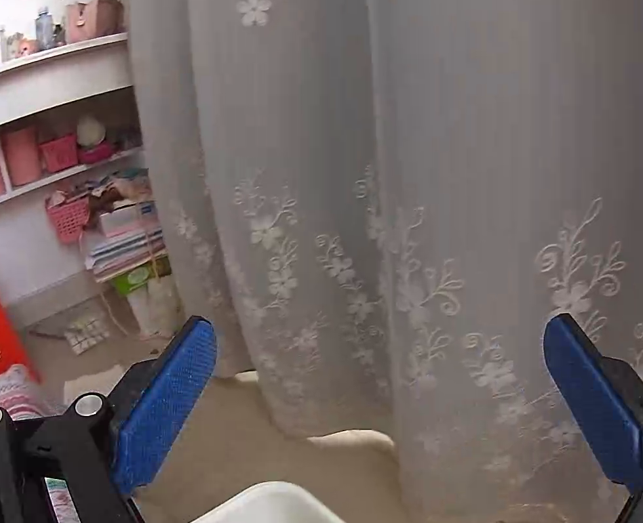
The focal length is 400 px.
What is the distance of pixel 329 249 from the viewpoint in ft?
1.59

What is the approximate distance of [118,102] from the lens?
3.253 feet

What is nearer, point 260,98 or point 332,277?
point 260,98

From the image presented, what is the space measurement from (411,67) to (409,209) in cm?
9.5

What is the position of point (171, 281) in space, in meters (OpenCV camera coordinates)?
(-0.371, 0.056, 0.953)

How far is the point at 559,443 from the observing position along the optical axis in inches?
13.21

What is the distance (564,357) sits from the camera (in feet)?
0.29

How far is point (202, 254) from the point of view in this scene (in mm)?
697

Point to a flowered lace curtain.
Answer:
[513, 107]

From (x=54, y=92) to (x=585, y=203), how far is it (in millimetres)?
929

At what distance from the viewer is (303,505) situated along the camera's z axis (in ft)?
1.10

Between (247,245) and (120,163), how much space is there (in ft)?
3.01

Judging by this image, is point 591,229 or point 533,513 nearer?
point 591,229

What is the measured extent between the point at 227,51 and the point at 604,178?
37.9 cm

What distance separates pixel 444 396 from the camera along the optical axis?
12.84 inches

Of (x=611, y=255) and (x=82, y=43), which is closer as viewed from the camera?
(x=611, y=255)

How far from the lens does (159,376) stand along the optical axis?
0.09m

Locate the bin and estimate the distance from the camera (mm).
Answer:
(277,498), 346 mm

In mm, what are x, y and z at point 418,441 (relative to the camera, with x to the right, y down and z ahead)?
(94, 192, 388)
